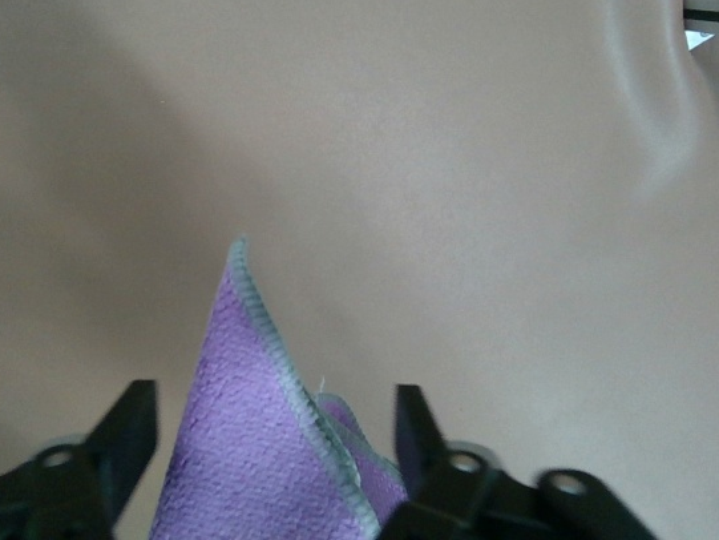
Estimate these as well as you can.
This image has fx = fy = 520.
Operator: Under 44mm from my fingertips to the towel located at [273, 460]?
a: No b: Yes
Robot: b
